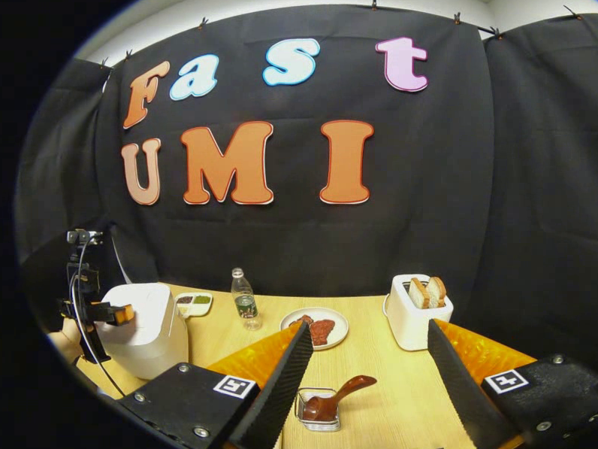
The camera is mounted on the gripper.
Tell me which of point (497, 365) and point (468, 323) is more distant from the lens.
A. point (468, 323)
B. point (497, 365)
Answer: A. point (468, 323)
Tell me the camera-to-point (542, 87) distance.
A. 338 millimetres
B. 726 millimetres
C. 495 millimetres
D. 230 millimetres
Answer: A. 338 millimetres
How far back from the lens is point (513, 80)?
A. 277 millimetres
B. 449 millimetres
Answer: B. 449 millimetres
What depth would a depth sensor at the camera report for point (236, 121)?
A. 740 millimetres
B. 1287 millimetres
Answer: A. 740 millimetres
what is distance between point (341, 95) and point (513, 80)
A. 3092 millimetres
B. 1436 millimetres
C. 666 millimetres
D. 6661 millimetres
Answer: C. 666 millimetres
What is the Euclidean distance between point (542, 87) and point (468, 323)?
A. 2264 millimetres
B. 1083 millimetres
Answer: B. 1083 millimetres
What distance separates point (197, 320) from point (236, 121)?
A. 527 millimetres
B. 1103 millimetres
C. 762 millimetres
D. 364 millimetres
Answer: C. 762 millimetres
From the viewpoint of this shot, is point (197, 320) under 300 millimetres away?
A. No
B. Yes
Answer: A. No
